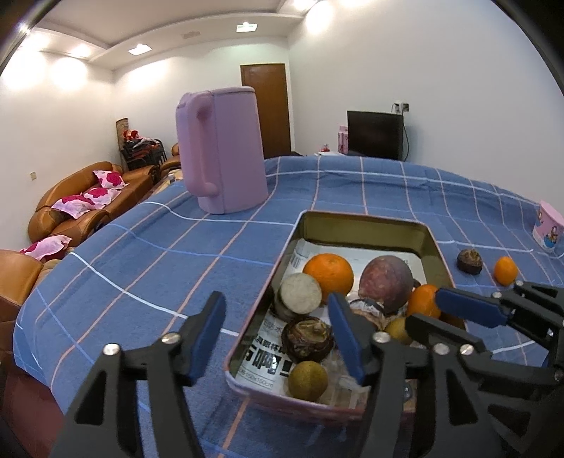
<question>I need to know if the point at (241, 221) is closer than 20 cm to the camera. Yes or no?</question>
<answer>no</answer>
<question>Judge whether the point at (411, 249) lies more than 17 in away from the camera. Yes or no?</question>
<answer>no</answer>
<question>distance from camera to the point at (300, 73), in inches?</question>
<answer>113.7 in</answer>
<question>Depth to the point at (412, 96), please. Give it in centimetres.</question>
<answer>109.7 cm</answer>
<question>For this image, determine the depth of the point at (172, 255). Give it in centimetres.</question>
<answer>26.2 cm</answer>
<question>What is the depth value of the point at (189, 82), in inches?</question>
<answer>117.9 in</answer>
